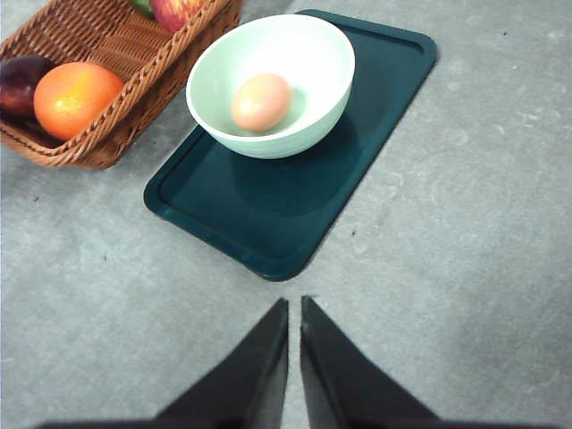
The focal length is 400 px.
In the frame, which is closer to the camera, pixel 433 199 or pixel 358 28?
pixel 433 199

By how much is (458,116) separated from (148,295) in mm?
286

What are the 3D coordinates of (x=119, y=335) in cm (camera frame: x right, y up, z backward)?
(-12.9, -9.0, -30.0)

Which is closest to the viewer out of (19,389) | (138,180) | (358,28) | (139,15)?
(19,389)

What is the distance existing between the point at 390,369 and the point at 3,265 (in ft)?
1.088

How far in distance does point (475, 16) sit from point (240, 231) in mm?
302

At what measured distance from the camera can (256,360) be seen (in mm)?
86

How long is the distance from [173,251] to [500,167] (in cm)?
26.2

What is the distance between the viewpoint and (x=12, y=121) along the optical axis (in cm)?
39.7

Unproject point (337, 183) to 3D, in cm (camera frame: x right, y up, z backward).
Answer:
(3.5, 2.4, -32.2)

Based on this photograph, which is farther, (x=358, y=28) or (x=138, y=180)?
(x=358, y=28)

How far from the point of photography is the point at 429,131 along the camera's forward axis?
33.4 cm

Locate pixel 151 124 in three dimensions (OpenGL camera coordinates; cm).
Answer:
(-14.0, 8.7, -39.9)

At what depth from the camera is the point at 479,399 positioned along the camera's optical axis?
0.783 feet

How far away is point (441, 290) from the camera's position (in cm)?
27.2

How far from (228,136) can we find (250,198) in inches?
2.44

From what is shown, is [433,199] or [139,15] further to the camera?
[139,15]

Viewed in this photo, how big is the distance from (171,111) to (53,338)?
22.7cm

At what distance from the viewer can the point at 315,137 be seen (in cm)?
30.5

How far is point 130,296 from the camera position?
1.029ft

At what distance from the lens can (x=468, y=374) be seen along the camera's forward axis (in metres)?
0.246

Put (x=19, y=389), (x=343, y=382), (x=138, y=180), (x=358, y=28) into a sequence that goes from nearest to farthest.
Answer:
(x=343, y=382)
(x=19, y=389)
(x=138, y=180)
(x=358, y=28)

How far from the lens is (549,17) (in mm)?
368
